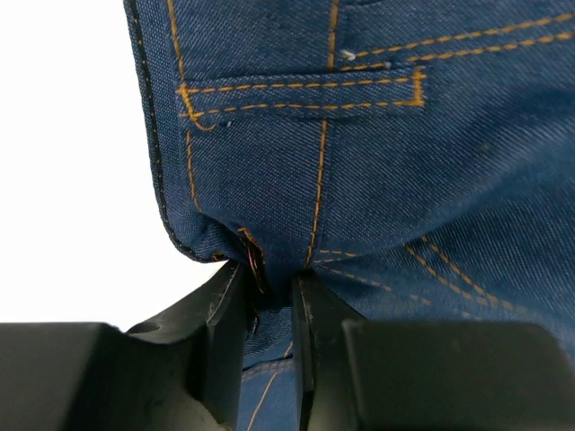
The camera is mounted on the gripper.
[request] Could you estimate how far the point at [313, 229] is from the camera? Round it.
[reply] Somewhere near 0.11 meters.
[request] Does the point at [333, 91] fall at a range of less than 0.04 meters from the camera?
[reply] Nope
